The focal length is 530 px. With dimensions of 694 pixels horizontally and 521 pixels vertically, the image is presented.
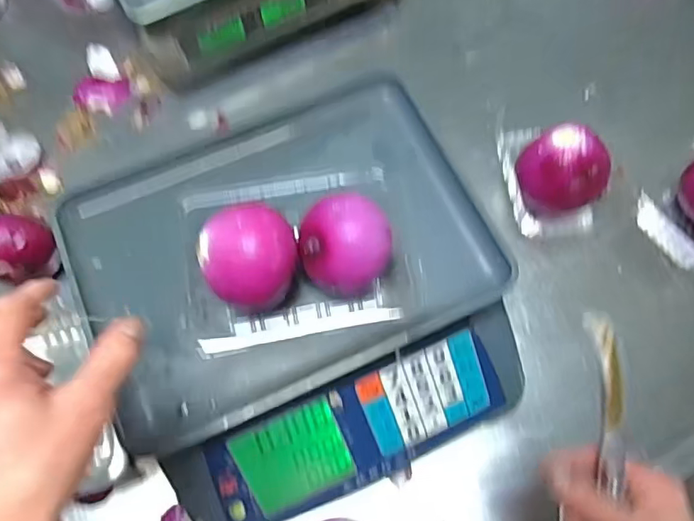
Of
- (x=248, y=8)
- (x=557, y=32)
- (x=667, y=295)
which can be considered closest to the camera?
(x=667, y=295)

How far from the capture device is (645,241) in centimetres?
56.7

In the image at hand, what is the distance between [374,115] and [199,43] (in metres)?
0.253

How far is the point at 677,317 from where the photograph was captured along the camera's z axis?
0.546 metres

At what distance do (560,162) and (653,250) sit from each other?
15.3 cm

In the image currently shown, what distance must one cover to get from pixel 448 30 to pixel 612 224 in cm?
31.4

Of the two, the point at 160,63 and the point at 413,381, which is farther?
the point at 160,63

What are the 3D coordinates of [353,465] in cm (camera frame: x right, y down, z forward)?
(0.6, 18.1, 45.8)

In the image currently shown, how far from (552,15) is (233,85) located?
1.447 ft

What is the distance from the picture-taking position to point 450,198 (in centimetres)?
45.4

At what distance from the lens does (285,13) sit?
2.063 feet

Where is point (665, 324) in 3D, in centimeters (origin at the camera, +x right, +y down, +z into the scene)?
(33.8, 6.8, 54.8)

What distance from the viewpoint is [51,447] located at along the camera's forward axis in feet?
0.812

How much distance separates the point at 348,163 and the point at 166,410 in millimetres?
258

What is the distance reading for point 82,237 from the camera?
0.443 meters

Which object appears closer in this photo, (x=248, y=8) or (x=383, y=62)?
(x=248, y=8)

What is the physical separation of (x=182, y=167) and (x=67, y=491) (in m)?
0.300

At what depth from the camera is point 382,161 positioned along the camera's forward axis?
18.84 inches

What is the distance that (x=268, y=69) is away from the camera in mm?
668

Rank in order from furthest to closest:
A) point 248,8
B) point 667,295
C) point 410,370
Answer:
point 248,8 > point 667,295 > point 410,370

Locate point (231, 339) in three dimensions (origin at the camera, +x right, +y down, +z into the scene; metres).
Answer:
(-0.093, 0.064, 0.424)

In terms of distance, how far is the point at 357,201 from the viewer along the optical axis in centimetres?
38.7

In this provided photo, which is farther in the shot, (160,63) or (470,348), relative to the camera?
(160,63)
